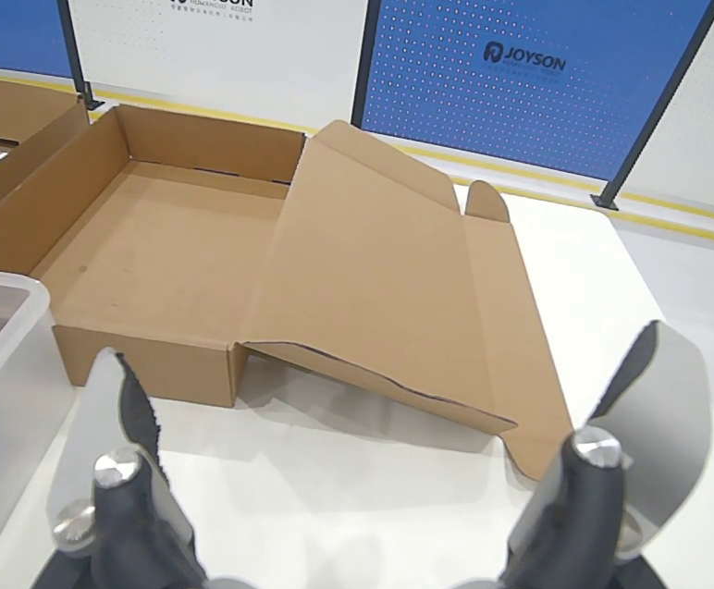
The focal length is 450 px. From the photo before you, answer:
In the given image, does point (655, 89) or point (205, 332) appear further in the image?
point (655, 89)

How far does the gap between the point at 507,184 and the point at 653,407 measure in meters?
2.595

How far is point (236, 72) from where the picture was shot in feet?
7.830

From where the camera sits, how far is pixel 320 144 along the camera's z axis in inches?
19.81

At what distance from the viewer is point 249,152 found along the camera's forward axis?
52.2cm

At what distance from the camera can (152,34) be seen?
228.9 cm

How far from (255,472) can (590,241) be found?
49.3cm

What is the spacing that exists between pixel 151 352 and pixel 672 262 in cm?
254.8

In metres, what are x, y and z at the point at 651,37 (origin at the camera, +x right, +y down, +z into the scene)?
(1.369, -1.197, 2.050)

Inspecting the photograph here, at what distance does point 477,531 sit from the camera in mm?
274

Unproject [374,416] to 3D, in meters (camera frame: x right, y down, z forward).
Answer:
(0.014, 0.092, 0.328)

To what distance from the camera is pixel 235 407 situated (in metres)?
0.316

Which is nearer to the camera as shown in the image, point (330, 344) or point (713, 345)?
point (330, 344)

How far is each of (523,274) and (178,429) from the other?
37.7 centimetres

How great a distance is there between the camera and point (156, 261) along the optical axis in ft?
1.359

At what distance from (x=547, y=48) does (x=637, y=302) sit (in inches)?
83.85

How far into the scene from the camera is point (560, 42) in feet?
6.970

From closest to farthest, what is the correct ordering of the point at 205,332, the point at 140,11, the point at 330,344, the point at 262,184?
the point at 330,344
the point at 205,332
the point at 262,184
the point at 140,11

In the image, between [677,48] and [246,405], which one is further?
[677,48]

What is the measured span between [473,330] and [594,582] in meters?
0.342

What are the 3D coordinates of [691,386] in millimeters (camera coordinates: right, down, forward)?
(64, 17, 80)

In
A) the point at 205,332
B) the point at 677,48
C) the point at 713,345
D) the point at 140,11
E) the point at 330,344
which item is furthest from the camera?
the point at 140,11

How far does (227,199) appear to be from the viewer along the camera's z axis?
19.88 inches
